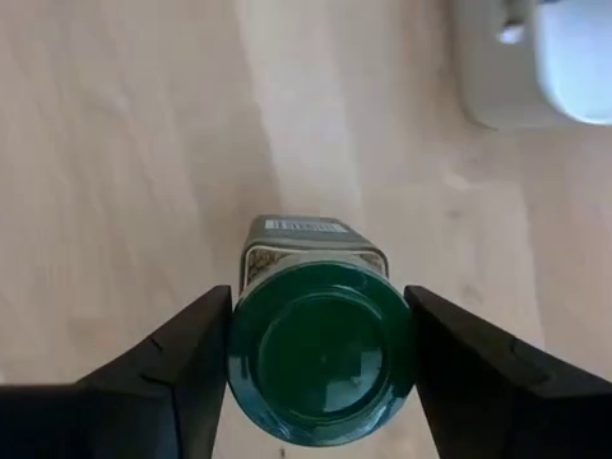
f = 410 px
farther from camera (the green-lidded jar at pixel [320, 351] vs point [216, 273]) = point [216, 273]
range to point [408, 233] (inches) = 9.8
point [193, 97] depth estimate (inches) = 9.0
camera range to point [152, 87] (inches) = 8.9
lens-to-point [525, 281] distance (inches) = 10.3
sensor-to-point [287, 26] distance (inches) = 9.0
depth at point [272, 79] (inches) = 9.1
